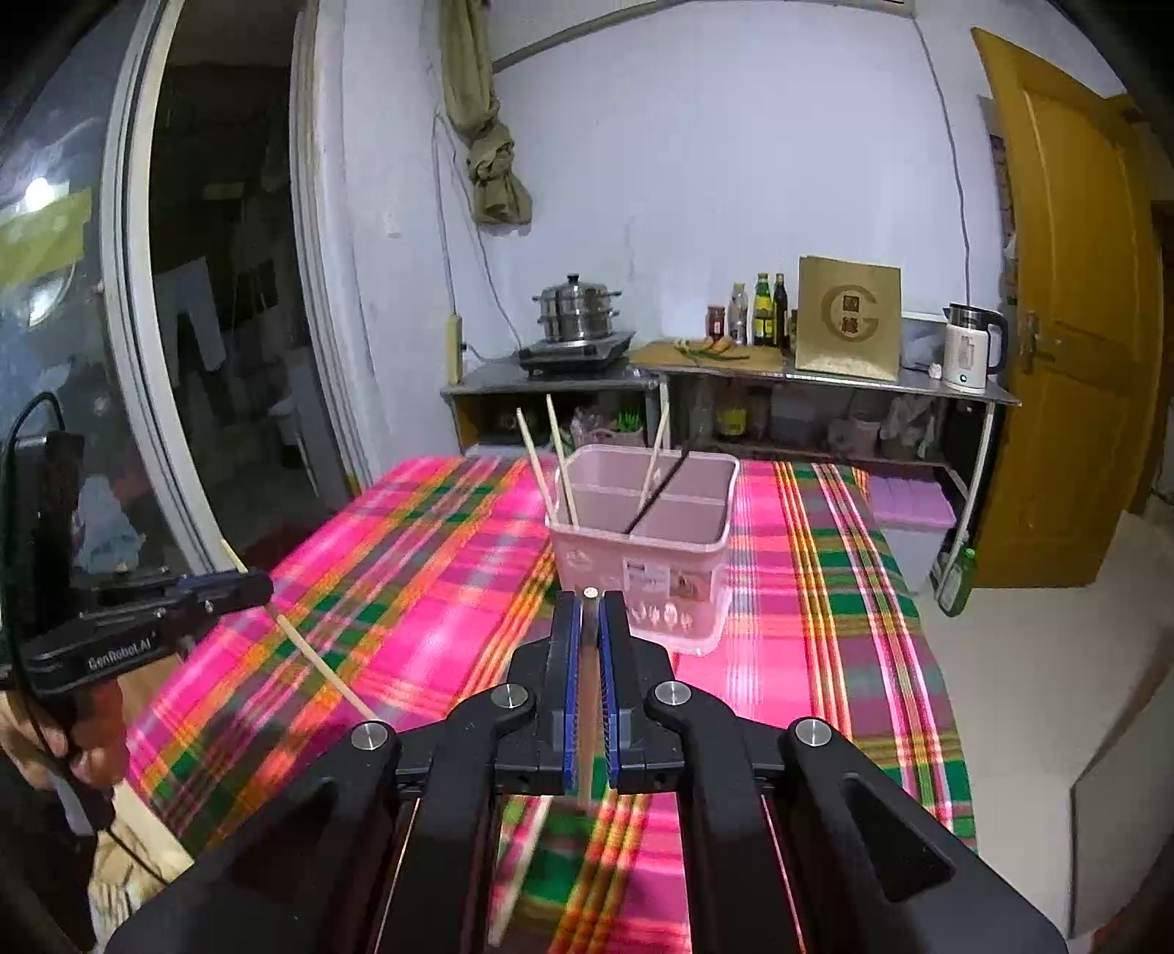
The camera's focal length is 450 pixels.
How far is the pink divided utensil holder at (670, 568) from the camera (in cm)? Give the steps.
True span ≈ 14.1 cm
Opposite edges: (551, 542), (728, 556)
Span in the image = sqrt((728 - 551)^2 + (556 - 542)^2) = 178 px
Distance from the camera = focal length * true span / span in the image = 450 * 14.1 / 178 = 35.6 cm
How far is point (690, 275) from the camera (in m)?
1.457
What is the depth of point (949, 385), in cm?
91.6
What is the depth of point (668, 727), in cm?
7.4
